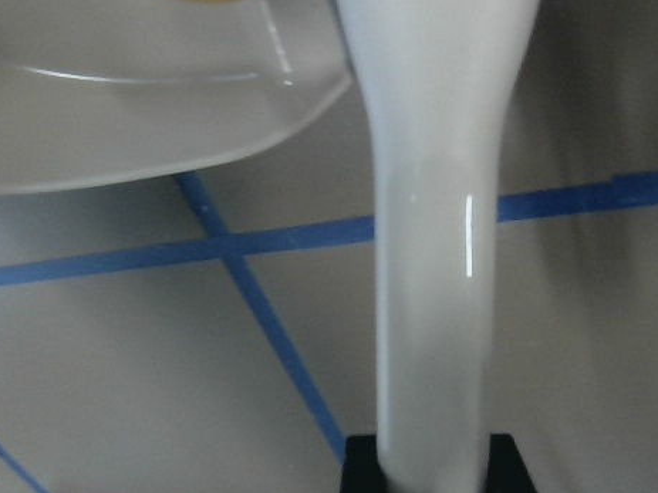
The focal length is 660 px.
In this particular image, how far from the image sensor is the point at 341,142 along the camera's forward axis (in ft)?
0.669

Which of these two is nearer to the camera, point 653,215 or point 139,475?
point 653,215

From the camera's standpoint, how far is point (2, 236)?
28.7 cm

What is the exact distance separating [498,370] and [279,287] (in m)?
0.089

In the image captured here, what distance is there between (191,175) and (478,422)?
0.456ft

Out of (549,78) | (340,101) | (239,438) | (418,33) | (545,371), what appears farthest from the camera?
(239,438)

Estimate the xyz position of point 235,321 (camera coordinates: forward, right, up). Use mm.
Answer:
(275, -38, -31)

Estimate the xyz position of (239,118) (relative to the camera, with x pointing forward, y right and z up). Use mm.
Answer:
(205, -27, 40)

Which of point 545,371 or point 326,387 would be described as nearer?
point 545,371

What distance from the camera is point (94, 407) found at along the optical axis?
13.98 inches

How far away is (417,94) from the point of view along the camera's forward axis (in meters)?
0.115

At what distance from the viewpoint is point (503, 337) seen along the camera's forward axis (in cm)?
23.5

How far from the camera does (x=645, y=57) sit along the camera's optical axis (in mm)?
159

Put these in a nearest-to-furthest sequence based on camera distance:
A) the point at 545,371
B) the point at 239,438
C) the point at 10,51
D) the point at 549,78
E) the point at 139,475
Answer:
the point at 549,78, the point at 10,51, the point at 545,371, the point at 239,438, the point at 139,475

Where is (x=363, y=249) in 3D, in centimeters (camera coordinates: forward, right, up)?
(22.9, 1.2, -0.1)

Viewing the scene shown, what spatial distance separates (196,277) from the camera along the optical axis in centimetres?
26.5

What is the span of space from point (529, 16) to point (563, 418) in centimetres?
18.3

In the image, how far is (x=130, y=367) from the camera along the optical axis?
32.0 centimetres

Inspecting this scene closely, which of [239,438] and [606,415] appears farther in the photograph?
[239,438]

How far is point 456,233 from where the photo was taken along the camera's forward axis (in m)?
0.123

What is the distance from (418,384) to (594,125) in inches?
3.67

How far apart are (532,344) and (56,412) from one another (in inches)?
10.47
